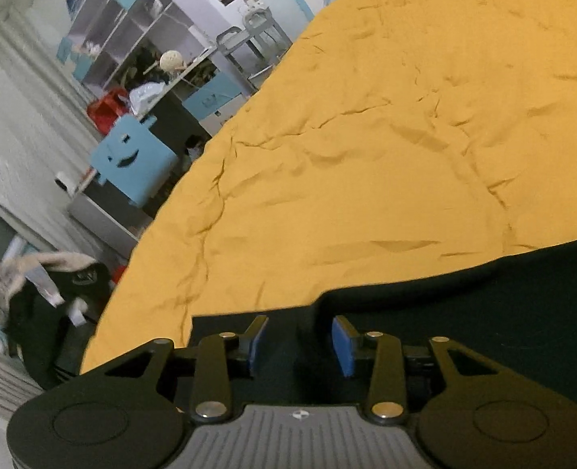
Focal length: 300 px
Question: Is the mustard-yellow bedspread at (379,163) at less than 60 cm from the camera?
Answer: Yes

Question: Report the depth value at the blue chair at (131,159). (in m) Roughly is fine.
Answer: 1.45 m or so.

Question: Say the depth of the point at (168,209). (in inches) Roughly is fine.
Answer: 19 in or so.

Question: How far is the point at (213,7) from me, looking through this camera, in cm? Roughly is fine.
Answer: About 150 cm.

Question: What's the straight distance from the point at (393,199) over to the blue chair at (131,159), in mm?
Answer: Best guess: 1557 mm.

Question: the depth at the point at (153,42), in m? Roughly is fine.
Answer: The camera is 1.74 m from the point at (153,42).

